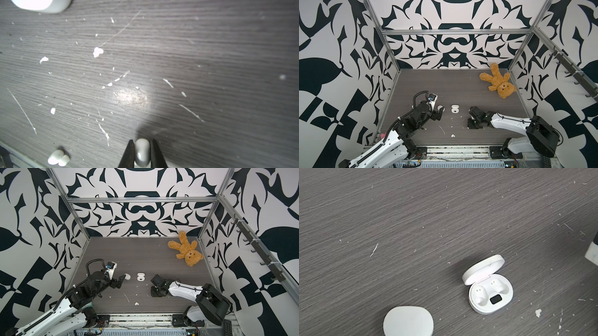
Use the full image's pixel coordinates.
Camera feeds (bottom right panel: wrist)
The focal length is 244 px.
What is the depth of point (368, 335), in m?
0.304
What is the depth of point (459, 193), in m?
0.436
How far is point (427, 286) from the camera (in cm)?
34.1
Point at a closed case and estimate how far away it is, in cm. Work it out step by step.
Position in the image: (408, 326)
Edge pixels: (383, 326), (433, 326)
Apparent span = 433 − 383 = 50 px
Physical span ≈ 6.0 cm
Distance = focal length × physical span / apparent span = 244 × 6.0 / 50 = 29.3 cm
